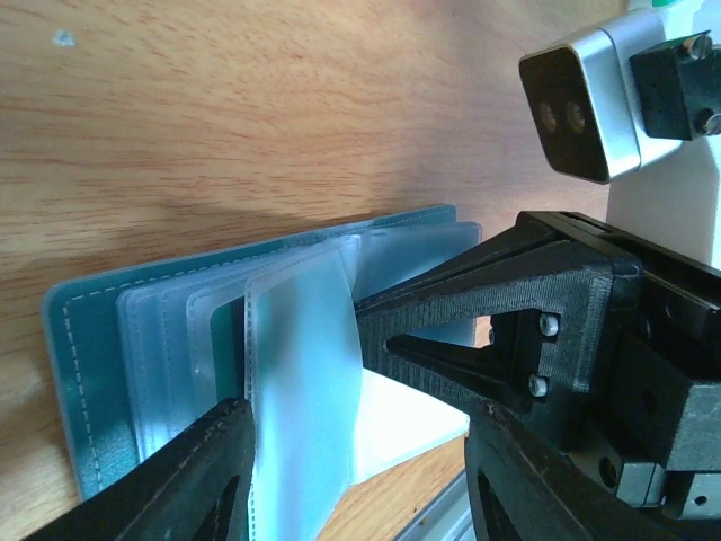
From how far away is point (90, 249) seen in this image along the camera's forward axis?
9.1 centimetres

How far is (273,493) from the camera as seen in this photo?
0.367 feet

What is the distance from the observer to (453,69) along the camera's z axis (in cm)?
18.0

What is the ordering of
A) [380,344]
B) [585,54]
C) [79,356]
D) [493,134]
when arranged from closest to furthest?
[79,356] < [585,54] < [380,344] < [493,134]

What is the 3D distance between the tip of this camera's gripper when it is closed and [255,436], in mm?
26

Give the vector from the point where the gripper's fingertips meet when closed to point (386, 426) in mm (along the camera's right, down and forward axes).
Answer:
(11, 27, 72)

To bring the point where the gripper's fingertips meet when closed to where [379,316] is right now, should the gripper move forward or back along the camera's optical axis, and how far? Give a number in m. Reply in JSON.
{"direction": "forward", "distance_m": 0.044}

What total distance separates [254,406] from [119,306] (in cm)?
3.7

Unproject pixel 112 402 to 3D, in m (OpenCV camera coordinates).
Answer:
(-0.053, 0.029, 0.095)

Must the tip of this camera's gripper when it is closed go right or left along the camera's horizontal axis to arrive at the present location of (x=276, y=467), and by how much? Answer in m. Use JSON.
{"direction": "left", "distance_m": 0.021}

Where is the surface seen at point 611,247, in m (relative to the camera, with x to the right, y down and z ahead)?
(0.075, -0.006, 0.128)

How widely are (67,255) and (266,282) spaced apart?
1.63 inches

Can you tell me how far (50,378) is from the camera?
0.09m

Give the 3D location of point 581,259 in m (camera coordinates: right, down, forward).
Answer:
(0.062, -0.002, 0.121)

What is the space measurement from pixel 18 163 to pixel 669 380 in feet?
0.48

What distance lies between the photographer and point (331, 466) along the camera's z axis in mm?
137

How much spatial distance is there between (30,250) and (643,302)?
0.480 feet

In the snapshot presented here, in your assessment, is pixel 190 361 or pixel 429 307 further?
pixel 429 307

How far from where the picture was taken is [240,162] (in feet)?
0.37

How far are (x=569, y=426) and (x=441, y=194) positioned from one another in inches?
4.05

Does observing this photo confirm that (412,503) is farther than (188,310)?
Yes

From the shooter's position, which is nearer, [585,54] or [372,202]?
[585,54]

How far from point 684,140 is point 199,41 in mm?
122

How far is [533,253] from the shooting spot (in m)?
0.14

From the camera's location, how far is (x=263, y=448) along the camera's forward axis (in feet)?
0.35

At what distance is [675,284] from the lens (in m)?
0.11

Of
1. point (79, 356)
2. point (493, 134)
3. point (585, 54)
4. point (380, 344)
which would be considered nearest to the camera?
point (79, 356)
